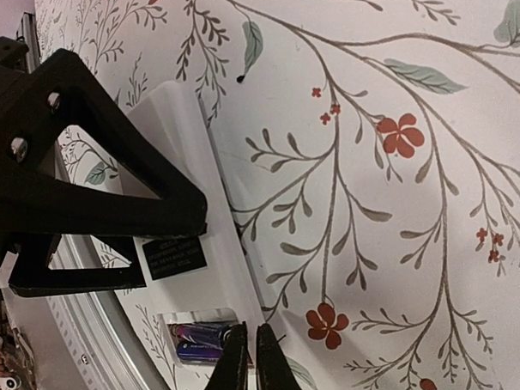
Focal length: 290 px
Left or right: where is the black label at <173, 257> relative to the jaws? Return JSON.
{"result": "left"}
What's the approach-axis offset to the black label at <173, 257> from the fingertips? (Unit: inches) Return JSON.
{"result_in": 1.2}
